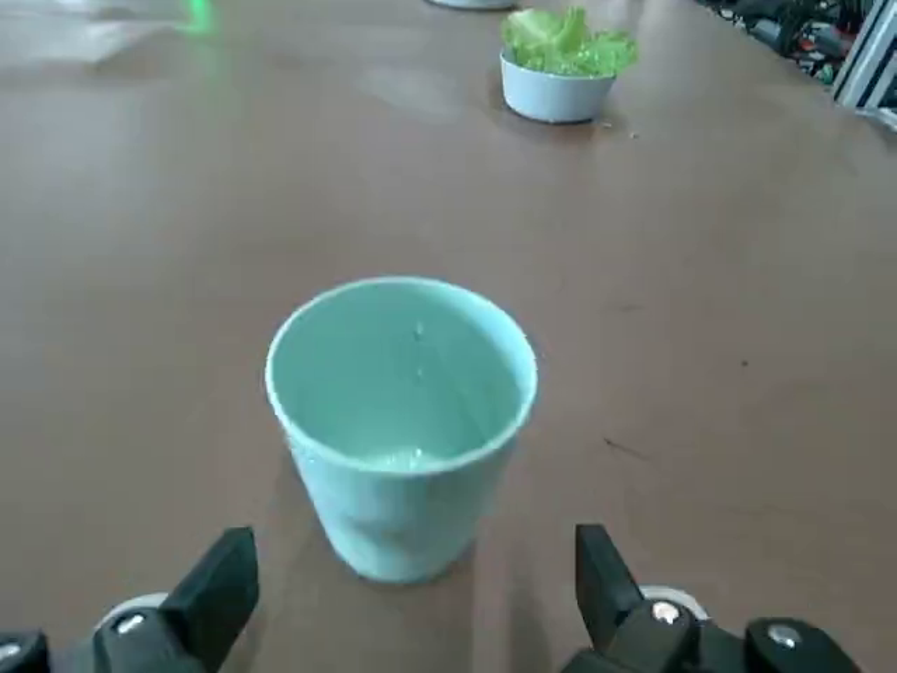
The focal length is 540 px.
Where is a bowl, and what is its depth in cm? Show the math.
Position in the image: (543, 97)
Edge pixels: (503, 80), (602, 105)
Span in the image = sqrt((602 - 503)^2 + (105 - 80)^2) = 102 px
Actual span ≈ 10.0 cm
Depth = focal length * actual span / span in the image = 540 * 10.0 / 102 = 52.9 cm
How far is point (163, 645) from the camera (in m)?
0.092
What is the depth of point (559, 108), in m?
0.517
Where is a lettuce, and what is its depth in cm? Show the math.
Position in the image: (552, 42)
Edge pixels: (505, 42), (634, 42)
Span in the image = 634 - 505 = 129 px
Actual span ≈ 13.1 cm
Depth = focal length * actual span / span in the image = 540 * 13.1 / 129 = 54.8 cm
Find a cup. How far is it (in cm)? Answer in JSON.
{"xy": [400, 379], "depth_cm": 20.0}
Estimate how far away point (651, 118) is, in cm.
56.6
